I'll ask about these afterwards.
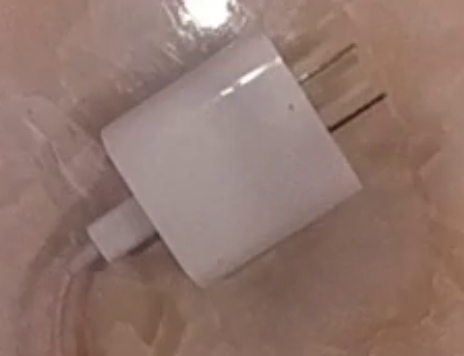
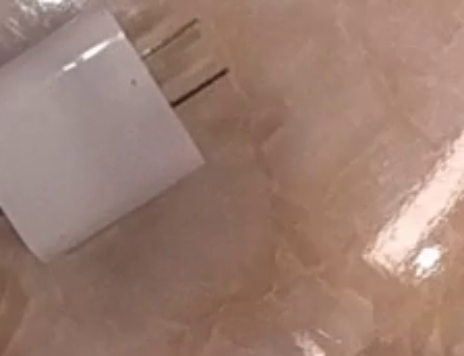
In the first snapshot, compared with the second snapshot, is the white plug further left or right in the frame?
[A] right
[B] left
[A]
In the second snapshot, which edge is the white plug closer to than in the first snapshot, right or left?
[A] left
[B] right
[A]
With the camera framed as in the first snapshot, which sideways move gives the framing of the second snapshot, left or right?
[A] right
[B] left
[A]
